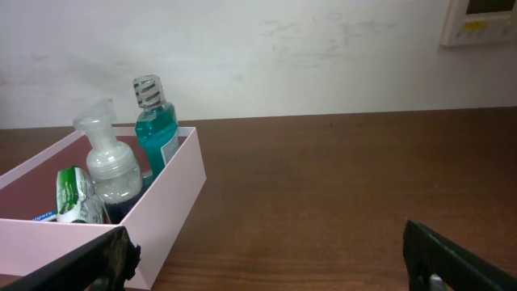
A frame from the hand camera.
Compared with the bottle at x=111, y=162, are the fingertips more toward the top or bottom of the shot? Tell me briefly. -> The fingertips are closer to the bottom edge than the bottle at x=111, y=162.
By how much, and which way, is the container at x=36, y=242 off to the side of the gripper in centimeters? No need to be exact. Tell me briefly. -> About 20 cm left.
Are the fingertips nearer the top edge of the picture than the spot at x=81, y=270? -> Yes.
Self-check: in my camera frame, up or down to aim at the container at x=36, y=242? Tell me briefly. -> Head down to aim at the container at x=36, y=242.
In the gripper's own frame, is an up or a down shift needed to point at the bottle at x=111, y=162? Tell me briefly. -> Move down.
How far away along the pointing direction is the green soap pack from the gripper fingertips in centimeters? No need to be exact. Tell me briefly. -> Around 17 cm to go.
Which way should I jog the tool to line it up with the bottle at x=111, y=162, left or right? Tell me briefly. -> Looks like left.
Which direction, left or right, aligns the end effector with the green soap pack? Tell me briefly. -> Should be left.
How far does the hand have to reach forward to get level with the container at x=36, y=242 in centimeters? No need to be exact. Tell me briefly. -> 11 cm in the pointing direction.
